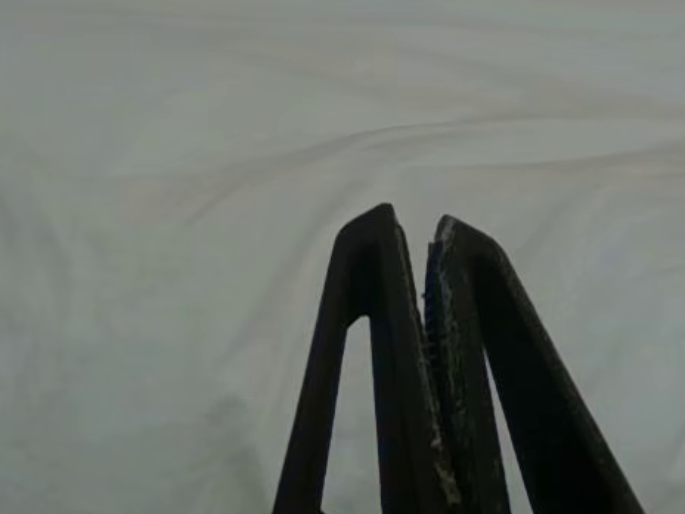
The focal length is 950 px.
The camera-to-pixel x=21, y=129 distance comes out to 17.8 inches.
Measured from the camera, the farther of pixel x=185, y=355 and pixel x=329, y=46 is pixel x=329, y=46.
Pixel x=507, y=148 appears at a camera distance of 17.7 inches.
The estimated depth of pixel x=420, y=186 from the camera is 16.9 inches.
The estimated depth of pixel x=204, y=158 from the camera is 17.3 inches.
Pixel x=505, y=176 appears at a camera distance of 17.0 inches.
